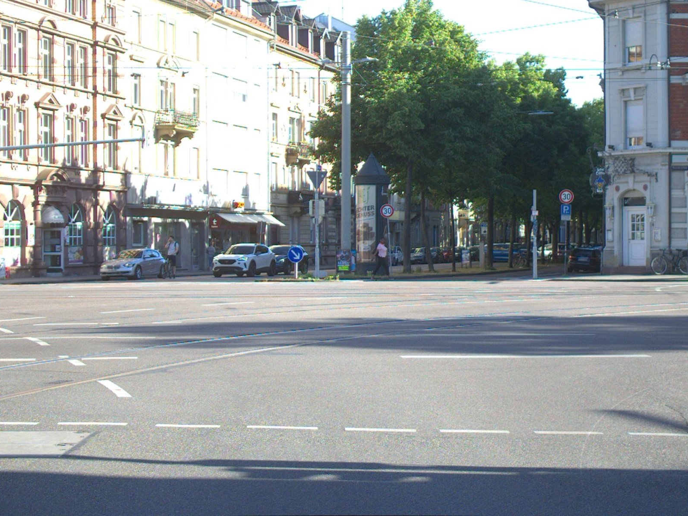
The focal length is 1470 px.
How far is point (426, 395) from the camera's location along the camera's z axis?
1321cm

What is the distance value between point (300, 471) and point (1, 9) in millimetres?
57374

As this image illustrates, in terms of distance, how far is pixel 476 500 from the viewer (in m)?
8.26

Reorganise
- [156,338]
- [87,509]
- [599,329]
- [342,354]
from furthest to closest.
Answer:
[599,329]
[156,338]
[342,354]
[87,509]

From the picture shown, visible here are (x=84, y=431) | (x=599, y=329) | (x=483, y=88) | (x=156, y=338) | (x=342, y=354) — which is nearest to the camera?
(x=84, y=431)

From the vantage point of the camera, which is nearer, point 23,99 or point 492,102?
point 23,99

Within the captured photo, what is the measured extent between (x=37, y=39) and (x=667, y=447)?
60.0 metres

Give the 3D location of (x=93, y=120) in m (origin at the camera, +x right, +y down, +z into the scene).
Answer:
(-12.26, -6.70, 72.27)

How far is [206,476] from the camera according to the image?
8.86 m

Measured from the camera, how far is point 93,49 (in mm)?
72356

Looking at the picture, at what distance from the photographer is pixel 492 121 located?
69.4 meters

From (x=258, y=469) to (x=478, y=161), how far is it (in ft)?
205

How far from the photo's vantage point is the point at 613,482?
29.4 feet

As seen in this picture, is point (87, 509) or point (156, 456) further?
point (156, 456)

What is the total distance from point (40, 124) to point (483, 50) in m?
20.9

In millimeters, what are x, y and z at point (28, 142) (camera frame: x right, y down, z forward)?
(-14148, -5150, 65953)

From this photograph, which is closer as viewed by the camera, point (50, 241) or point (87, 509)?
point (87, 509)

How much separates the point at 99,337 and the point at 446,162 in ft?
164

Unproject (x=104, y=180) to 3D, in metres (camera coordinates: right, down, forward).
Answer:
(-11.85, -3.79, 72.81)

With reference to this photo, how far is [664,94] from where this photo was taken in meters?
57.9

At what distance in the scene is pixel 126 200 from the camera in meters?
75.1

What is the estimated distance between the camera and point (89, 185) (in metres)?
71.4

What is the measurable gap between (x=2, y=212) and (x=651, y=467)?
56.4m
